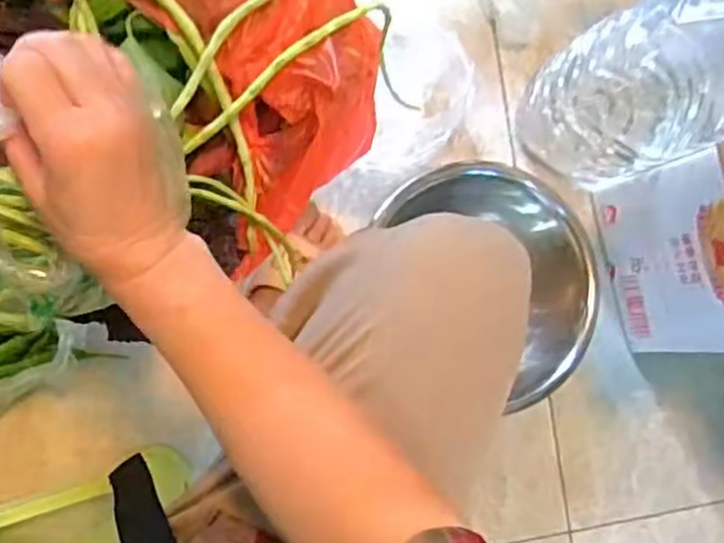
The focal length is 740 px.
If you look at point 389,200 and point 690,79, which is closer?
point 389,200

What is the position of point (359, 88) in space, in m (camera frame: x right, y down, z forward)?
(-0.009, -0.130, 0.569)

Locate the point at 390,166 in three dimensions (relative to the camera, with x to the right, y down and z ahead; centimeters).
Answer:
(1.9, -10.4, 80.6)

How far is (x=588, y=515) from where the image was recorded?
95.6 centimetres

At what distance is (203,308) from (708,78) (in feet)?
2.44

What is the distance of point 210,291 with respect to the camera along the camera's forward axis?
1.223 ft

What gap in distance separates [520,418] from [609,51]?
406 millimetres

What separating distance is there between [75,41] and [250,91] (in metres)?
0.21

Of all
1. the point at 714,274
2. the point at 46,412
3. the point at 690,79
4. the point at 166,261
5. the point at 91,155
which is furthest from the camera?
the point at 690,79

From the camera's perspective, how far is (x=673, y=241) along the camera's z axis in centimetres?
89.5

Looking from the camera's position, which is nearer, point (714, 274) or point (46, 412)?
point (46, 412)

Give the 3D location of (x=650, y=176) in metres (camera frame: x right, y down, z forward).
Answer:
(0.306, -0.099, 0.920)

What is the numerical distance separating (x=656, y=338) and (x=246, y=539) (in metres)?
0.68

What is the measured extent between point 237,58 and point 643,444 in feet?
2.35

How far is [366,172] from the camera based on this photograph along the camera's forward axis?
2.704ft

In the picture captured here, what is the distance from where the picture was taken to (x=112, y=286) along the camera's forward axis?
0.36 metres

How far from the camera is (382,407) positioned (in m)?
0.41

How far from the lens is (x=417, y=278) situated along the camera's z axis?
1.434 feet

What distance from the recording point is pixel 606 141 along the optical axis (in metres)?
0.98

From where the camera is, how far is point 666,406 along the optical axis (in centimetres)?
99.9

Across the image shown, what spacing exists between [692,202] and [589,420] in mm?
278

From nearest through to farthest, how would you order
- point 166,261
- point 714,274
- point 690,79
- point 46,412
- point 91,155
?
point 91,155 → point 166,261 → point 46,412 → point 714,274 → point 690,79
